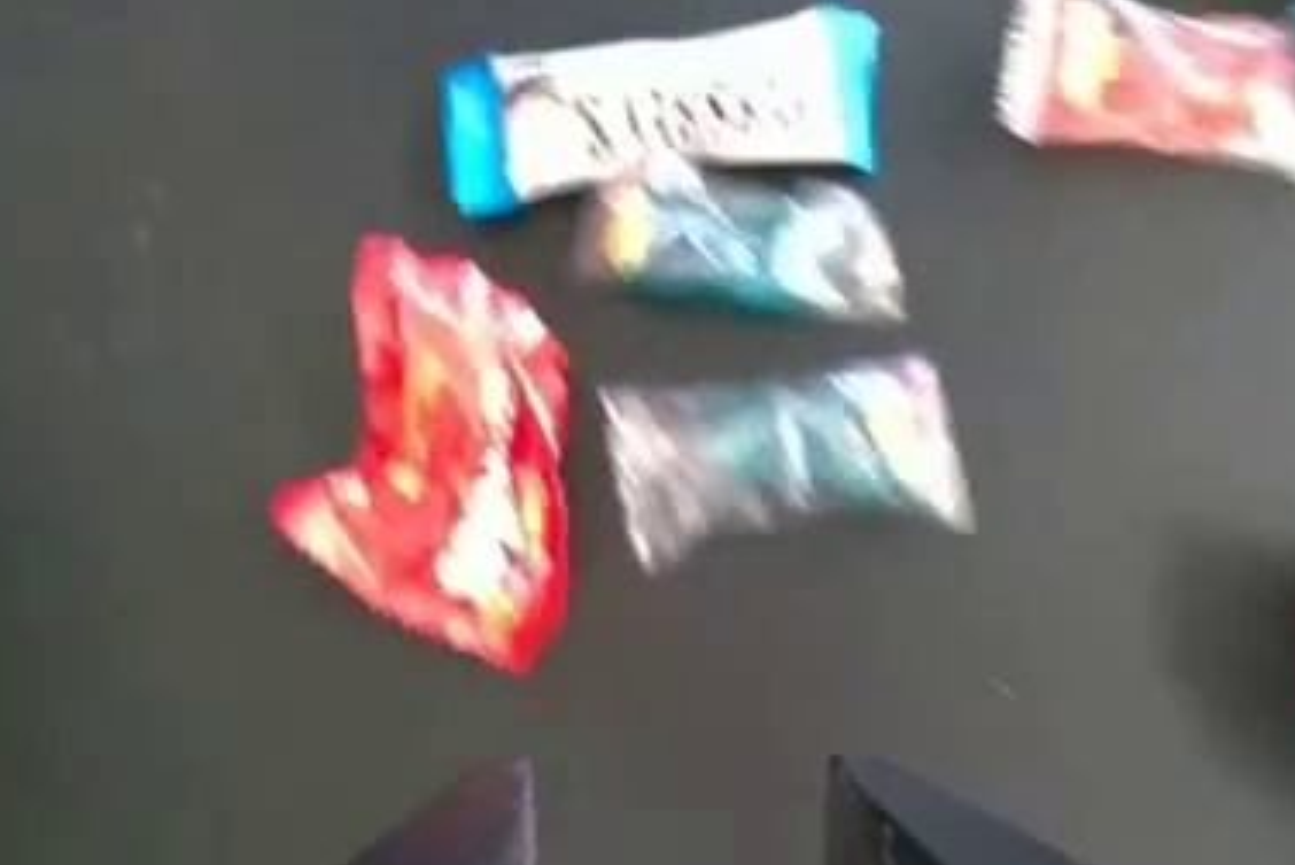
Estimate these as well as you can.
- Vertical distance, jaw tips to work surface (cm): 14
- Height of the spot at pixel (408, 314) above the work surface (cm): 2
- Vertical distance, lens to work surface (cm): 25
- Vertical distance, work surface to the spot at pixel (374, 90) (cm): 0
